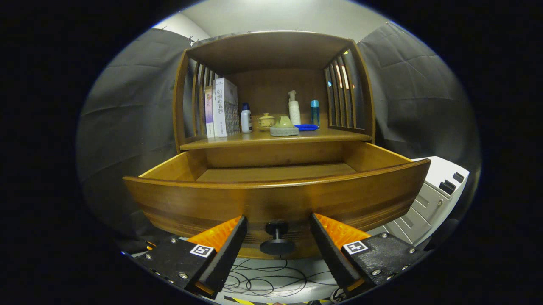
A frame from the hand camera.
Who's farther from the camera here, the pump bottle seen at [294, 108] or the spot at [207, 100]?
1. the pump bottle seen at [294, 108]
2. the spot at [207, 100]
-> 1.
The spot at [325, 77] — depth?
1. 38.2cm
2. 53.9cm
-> 2.
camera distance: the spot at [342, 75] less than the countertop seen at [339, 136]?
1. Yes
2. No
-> 2.
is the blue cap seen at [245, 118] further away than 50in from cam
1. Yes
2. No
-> 2.
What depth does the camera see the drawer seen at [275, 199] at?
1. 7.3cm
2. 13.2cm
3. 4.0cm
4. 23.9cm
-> 2.
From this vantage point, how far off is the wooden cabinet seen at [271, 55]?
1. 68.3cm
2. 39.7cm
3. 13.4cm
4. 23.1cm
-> 2.
